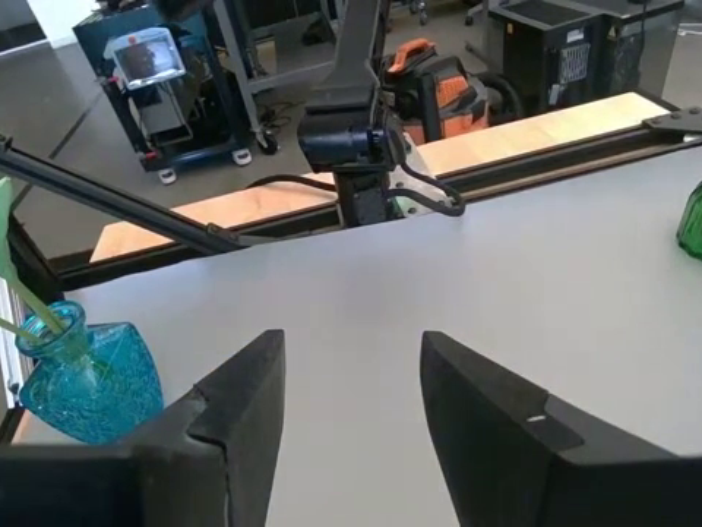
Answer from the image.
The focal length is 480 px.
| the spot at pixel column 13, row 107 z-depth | 12.5 feet |
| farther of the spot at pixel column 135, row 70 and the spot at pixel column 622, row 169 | the spot at pixel column 135, row 70 |
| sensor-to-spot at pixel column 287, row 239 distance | 1.7 feet |
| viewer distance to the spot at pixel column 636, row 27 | 5.8 feet |
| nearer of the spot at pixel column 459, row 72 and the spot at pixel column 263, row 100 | the spot at pixel column 459, row 72 |
